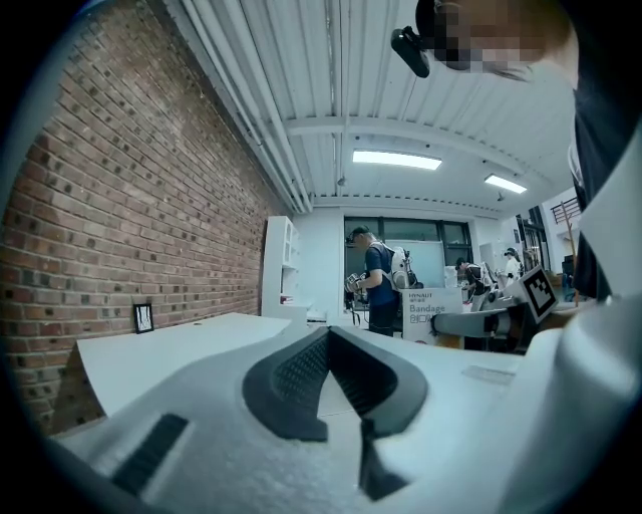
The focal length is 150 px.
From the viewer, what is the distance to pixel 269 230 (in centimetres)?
196.4

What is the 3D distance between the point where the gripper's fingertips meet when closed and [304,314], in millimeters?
1751

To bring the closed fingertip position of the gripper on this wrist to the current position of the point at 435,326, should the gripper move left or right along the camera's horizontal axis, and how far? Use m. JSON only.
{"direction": "right", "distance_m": 0.135}

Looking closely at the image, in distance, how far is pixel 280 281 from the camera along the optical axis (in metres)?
1.821

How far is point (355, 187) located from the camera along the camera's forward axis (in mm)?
2934

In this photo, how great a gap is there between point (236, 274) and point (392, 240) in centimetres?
323.2

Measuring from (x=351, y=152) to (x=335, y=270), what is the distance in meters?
2.133

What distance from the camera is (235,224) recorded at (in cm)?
136.9

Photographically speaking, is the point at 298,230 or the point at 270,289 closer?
the point at 270,289

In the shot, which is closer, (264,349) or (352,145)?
(264,349)

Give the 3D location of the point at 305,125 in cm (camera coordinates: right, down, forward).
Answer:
(-23.9, -146.8, 144.0)

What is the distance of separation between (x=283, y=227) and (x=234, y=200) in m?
0.746

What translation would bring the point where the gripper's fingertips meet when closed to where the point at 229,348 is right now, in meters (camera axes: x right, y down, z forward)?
(-0.472, 0.405, 0.474)

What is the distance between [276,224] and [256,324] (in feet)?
4.402

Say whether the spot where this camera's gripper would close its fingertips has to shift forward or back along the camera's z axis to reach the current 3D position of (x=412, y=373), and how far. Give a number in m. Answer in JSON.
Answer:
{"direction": "back", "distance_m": 0.066}

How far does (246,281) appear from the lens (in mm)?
1573

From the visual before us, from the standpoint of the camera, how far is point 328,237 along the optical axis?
10.386ft

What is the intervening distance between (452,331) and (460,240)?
193.28 inches

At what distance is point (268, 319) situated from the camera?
118.1cm

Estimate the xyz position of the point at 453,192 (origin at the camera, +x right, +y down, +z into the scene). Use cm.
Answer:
(286.8, -137.3, 268.2)

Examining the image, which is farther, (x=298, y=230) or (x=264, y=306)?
(x=298, y=230)

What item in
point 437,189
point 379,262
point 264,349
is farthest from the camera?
point 437,189

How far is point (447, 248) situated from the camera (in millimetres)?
3355

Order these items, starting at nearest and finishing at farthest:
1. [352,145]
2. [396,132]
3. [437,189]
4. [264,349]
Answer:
[264,349]
[396,132]
[352,145]
[437,189]

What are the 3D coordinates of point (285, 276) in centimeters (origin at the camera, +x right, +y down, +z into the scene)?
(-68.5, 39.2, 248.5)

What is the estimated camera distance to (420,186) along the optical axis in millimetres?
2699

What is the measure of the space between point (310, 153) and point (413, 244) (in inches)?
118.63
